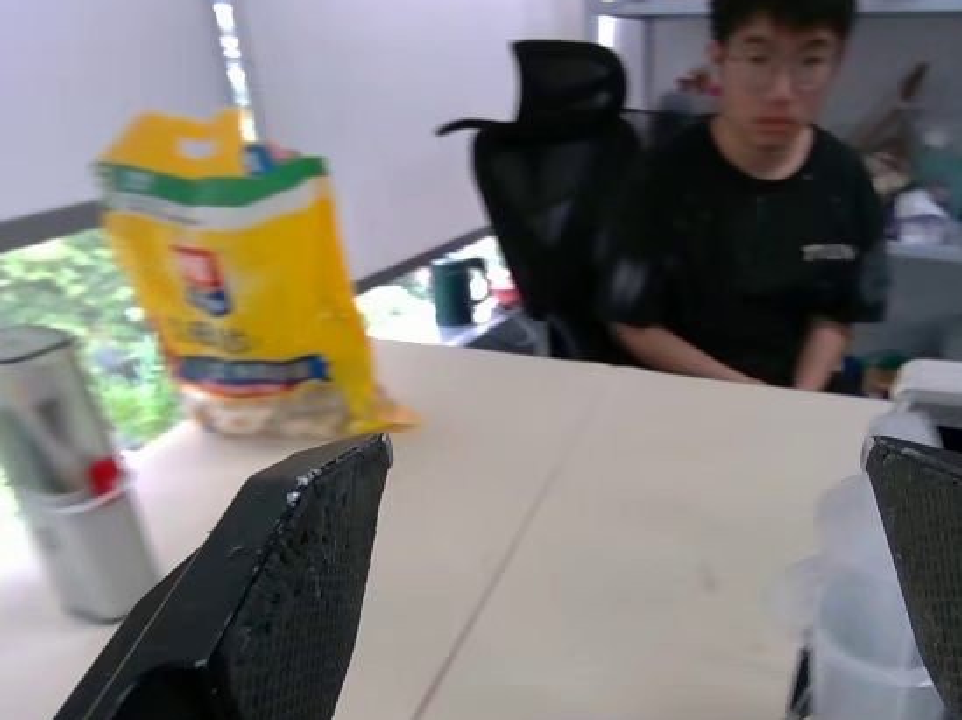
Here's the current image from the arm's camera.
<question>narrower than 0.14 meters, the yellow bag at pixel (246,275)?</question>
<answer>no</answer>
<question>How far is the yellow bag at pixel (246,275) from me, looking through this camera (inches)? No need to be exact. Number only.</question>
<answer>22</answer>
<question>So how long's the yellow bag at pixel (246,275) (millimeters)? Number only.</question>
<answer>273</answer>
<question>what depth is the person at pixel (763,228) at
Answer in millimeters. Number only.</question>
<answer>1021</answer>
